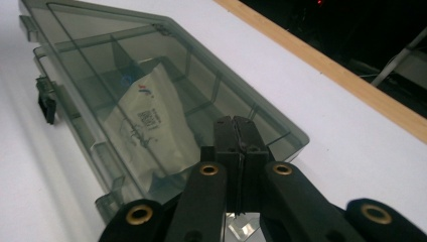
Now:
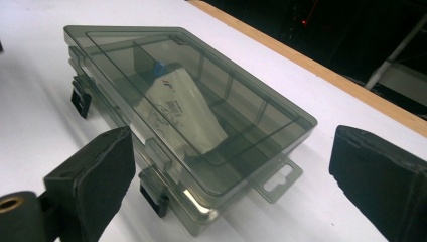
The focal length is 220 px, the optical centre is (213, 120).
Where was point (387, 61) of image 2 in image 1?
[406, 48]
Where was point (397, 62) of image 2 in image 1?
[417, 49]
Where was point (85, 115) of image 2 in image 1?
[52, 120]
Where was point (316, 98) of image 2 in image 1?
[317, 100]
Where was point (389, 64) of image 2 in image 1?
[408, 51]
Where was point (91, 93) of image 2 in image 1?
[54, 99]
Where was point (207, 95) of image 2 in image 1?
[194, 96]
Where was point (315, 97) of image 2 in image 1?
[316, 99]
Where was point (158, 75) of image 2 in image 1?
[136, 75]
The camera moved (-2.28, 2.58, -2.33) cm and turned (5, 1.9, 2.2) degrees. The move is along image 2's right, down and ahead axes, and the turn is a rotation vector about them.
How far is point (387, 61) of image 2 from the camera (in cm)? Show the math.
Same point in image 1: (406, 48)
Lens distortion: small
Without the rotation = (406, 48) rotated by (-5, -1.9, -2.2) degrees = (387, 64)
Disparity in y = 64 − 61 = 3 px, too small to triangulate
Depth by eye ≈ 127.6 cm
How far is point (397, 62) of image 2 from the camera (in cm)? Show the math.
Same point in image 1: (417, 49)
Lens distortion: small
Without the rotation = (417, 49) rotated by (-5, -1.9, -2.2) degrees = (397, 64)
Disparity in y = 64 − 62 = 2 px, too small to triangulate
Depth by eye ≈ 128.9 cm
